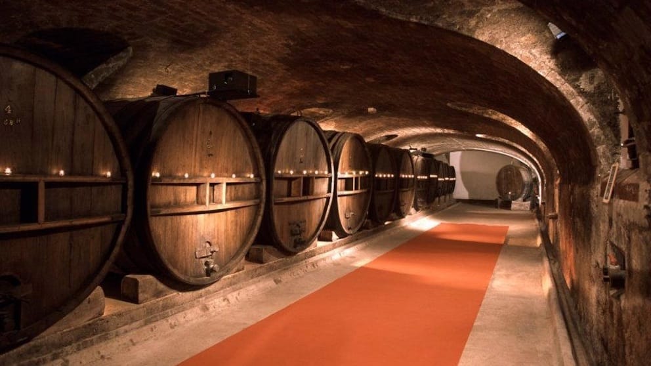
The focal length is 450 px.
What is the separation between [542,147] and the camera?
8.55 meters

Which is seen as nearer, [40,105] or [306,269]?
[40,105]

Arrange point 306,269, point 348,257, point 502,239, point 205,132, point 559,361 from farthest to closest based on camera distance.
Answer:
1. point 502,239
2. point 348,257
3. point 306,269
4. point 205,132
5. point 559,361

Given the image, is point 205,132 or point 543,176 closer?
point 205,132

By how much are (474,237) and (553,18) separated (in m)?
8.80

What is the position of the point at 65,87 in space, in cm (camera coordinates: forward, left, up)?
(276, 159, 58)

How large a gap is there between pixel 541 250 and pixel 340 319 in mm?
5445

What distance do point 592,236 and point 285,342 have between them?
2.46m

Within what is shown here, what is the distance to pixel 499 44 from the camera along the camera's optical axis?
11.3 ft

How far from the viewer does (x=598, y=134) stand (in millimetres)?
3123

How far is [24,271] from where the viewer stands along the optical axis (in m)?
2.59

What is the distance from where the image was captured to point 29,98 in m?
2.56

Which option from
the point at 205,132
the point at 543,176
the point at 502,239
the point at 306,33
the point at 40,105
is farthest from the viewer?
the point at 543,176

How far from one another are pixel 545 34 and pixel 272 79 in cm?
390

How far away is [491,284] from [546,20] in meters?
3.43

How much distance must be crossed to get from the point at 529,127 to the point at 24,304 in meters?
6.07

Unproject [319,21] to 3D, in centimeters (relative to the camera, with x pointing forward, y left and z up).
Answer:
(435, 5, 155)

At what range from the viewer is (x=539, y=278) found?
6059 millimetres

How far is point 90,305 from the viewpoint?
304 cm

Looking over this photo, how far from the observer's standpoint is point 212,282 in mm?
4180

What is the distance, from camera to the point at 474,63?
4.42m

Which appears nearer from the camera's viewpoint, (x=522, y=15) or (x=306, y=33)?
(x=522, y=15)

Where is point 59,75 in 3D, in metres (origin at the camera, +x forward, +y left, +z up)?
(2.68, 1.57, 0.64)
